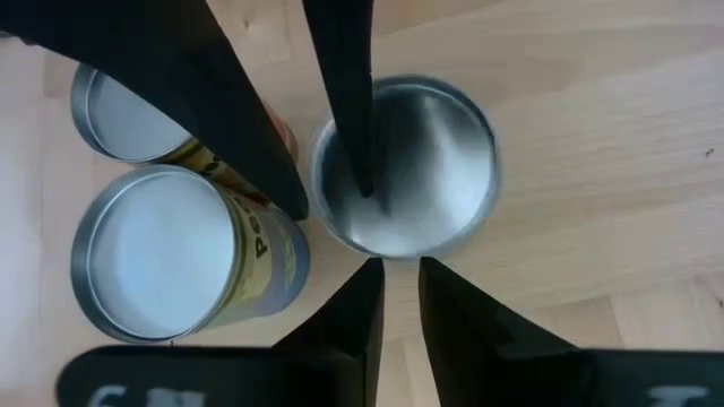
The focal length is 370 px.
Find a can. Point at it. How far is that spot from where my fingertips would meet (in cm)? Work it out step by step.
Where the fingertips would meet: at (399, 271), depth: about 11.0 cm
Can: at (189, 256), depth: about 14.1 cm
Ahead = object depth - fingertip depth = 14.1 - 11.0 = 3.1 cm
Right of the fingertips: about -7.8 cm
Down from the fingertips: about 0.0 cm
Straight-line distance = sqrt(ahead^2 + right^2 + down^2) = sqrt(3.1^2 + (-7.8)^2 + 0.0^2) = 8.4 cm
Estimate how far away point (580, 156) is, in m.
0.220
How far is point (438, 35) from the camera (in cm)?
24.5
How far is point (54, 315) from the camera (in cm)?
28.9
